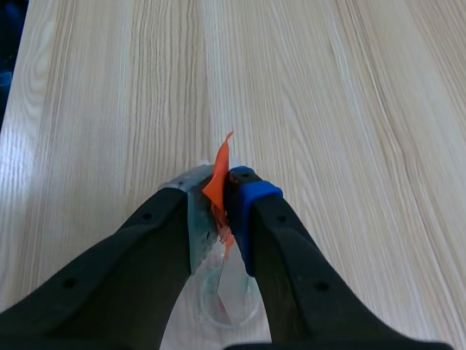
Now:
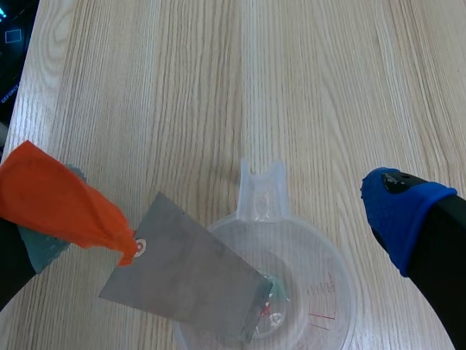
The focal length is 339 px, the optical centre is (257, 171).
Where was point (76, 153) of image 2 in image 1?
[58, 174]
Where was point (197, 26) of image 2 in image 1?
[165, 51]
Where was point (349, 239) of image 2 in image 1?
[316, 231]
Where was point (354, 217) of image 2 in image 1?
[319, 210]
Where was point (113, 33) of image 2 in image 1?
[88, 63]
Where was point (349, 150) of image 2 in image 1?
[311, 149]
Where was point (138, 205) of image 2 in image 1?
[118, 216]
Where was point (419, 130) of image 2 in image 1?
[375, 125]
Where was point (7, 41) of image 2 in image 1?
out of view
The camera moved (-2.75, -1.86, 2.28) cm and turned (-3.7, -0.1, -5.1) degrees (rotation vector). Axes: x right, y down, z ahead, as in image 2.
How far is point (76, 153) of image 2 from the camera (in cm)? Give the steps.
Match in image 1: (58, 174)
Lens distortion: small
With the camera's turn undone = (58, 174) rotated by (3.7, 0.1, 5.1) degrees = (60, 134)
Parallax in y = 134 - 153 = -19 px
Pixels from centre = 134 - 171 = -37 px
Depth = (focal length * move down - pixels from centre * move ahead) / parallax = (339 * (-1.86) - (-37) * 2.28) / (-19) = (-630.54 - (-84.36)) / (-19) = -546.18 / (-19) = 28.7 cm
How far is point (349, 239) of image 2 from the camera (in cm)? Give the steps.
Match in image 1: (316, 231)
Lens distortion: small
With the camera's turn undone = (316, 231) rotated by (3.7, 0.1, 5.1) degrees = (311, 214)
Parallax in x = 311 - 349 = -38 px
Pixels from centre = 311 - 257 = 54 px
Depth = (focal length * move right - pixels from centre * move ahead) / parallax = (339 * (-2.75) - 54 * 2.28) / (-38) = (-932.25 - 123.12) / (-38) = -1055.37 / (-38) = 27.8 cm
